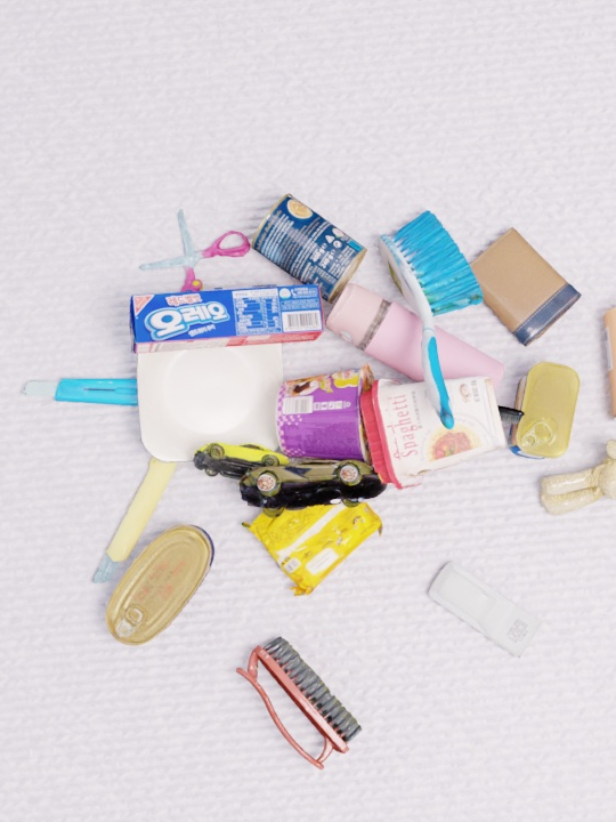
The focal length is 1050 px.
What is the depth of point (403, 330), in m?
1.132
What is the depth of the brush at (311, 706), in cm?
113.6
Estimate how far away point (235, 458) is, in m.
1.120
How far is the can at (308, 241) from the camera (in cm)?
117.5
